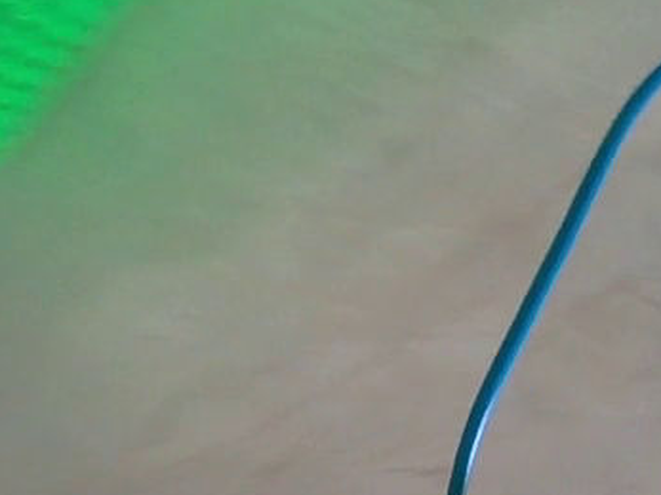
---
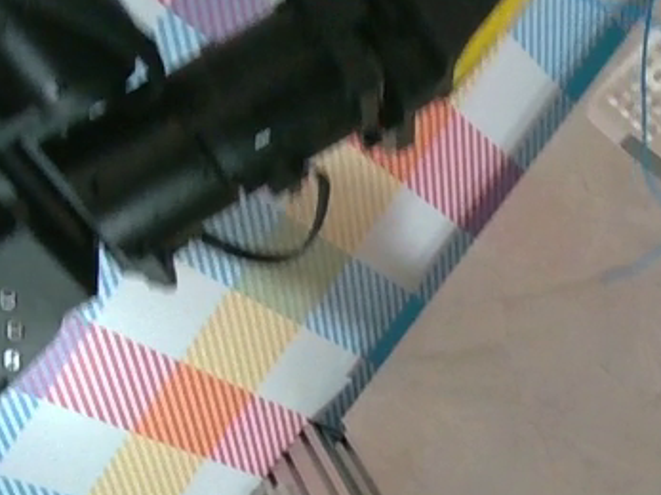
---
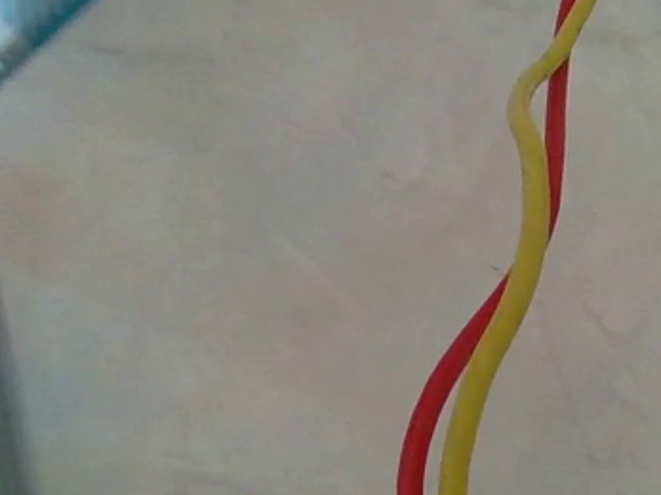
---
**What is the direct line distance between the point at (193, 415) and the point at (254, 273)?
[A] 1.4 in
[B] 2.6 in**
B

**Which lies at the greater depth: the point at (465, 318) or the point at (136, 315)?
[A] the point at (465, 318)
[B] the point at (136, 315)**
B

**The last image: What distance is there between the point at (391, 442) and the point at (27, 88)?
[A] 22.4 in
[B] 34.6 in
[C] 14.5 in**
C

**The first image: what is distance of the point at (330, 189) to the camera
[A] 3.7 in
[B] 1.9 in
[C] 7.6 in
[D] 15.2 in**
C

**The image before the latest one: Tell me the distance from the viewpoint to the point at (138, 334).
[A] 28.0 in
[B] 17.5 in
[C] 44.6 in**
A

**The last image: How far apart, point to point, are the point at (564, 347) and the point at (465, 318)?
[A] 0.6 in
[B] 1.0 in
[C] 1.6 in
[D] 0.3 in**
C

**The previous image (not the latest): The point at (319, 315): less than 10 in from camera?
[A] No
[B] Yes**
A

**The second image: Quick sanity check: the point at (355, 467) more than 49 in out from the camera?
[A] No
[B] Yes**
A

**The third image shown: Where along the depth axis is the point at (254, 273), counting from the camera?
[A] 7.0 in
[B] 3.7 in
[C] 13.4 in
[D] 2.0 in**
C

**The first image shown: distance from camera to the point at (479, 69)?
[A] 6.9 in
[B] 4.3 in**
A

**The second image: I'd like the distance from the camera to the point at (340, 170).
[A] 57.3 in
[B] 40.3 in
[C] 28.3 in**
C

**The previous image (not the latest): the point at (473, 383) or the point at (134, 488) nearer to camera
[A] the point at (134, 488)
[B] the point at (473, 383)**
B

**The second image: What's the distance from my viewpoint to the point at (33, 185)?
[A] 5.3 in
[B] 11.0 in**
B

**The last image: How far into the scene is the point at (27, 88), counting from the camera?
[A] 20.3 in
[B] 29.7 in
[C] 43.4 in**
A

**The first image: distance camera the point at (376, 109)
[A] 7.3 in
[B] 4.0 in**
A

